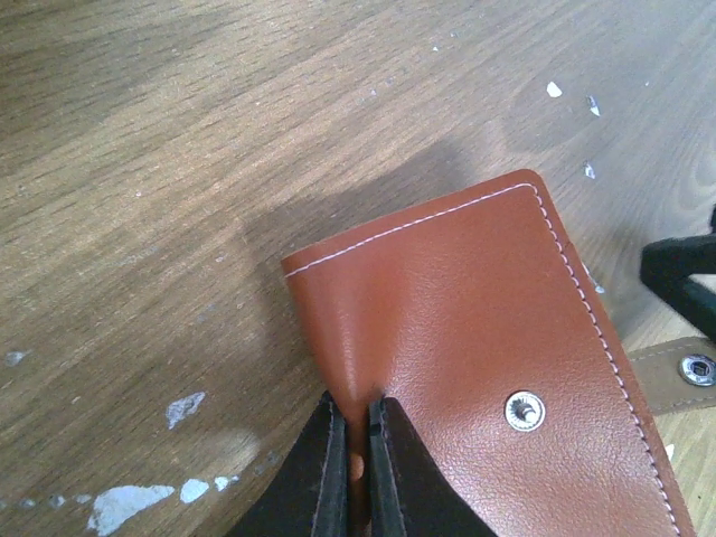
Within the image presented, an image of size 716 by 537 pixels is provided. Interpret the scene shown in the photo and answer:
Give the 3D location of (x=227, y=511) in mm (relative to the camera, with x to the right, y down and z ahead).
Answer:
(-26, 48, 88)

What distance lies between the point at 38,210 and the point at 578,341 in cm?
11.2

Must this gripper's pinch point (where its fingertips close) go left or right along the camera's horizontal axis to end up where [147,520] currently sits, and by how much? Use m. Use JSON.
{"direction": "left", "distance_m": 0.040}

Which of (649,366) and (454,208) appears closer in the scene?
(454,208)

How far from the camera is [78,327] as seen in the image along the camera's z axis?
0.080 m

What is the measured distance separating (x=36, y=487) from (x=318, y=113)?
95 millimetres

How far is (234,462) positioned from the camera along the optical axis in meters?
0.090

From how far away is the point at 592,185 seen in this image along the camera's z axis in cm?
15.7

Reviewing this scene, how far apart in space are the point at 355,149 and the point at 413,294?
43 millimetres

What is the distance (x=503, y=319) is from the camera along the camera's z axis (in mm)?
96

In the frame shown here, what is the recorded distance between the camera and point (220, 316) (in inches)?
3.62

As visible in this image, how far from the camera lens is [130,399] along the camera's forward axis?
0.082m

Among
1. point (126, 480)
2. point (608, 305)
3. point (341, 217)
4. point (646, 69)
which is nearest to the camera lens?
point (126, 480)

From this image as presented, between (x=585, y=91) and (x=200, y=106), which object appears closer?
(x=200, y=106)

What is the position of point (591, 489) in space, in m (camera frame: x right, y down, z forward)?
(0.049, 0.045, 0.091)

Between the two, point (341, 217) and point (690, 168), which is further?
point (690, 168)

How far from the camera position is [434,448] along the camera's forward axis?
91 millimetres

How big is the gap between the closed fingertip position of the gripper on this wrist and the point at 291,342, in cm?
2.4

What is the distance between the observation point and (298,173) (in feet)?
0.342

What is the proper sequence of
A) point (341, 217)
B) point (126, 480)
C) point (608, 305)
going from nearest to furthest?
point (126, 480)
point (341, 217)
point (608, 305)

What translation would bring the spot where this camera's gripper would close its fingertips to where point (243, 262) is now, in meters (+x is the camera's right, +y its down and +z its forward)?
(-0.025, -0.037, 0.001)

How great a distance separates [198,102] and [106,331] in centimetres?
5.2

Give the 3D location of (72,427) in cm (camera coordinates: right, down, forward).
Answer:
(-5.1, 2.8, 7.8)

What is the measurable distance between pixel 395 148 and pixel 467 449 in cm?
7.7

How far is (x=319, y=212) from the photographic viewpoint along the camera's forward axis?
0.346 ft

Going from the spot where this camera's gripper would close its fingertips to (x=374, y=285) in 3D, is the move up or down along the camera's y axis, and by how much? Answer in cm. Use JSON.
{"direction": "up", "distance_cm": 3.2}
